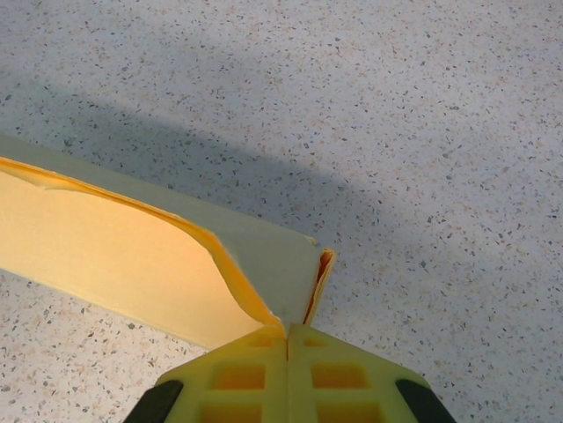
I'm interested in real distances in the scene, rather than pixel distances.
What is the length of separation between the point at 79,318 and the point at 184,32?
8.99 inches

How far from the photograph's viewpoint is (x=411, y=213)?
0.23 meters

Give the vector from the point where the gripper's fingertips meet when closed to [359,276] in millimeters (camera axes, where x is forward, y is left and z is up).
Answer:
(122, -46, -4)

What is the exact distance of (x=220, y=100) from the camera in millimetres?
258

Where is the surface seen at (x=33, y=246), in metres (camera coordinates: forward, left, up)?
(0.111, 0.081, -0.010)

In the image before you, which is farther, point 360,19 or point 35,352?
point 360,19

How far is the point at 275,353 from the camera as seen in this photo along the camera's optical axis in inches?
2.90

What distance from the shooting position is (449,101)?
0.27 meters

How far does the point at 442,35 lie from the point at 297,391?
1.056 ft

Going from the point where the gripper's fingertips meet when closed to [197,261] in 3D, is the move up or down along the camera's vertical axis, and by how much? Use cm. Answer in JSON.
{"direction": "up", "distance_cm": 2.1}

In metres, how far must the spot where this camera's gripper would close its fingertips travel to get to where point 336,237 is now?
0.14

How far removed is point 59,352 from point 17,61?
0.22m

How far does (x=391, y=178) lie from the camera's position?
24.0 centimetres

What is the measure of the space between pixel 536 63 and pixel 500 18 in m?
0.05

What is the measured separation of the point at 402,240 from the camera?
22.4cm

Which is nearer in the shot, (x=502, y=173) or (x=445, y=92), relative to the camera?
(x=502, y=173)

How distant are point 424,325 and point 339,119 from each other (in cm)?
15.2

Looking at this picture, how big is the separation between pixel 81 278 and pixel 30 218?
2.5 cm

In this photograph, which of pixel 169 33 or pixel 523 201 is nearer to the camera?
pixel 523 201

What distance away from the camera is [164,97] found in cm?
25.7

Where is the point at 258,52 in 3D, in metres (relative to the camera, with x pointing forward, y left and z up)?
(0.275, 0.020, 0.130)

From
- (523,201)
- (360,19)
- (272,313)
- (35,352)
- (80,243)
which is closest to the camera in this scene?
(272,313)

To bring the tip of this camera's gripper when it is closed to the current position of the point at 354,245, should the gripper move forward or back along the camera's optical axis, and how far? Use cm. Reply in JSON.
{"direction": "forward", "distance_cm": 12.9}

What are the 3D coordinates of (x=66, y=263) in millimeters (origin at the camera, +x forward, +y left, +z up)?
(110, 70, -16)

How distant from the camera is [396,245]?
223 mm

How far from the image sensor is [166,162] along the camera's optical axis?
9.36 inches

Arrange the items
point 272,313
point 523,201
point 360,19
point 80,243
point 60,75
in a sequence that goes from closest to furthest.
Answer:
point 272,313 → point 80,243 → point 523,201 → point 60,75 → point 360,19
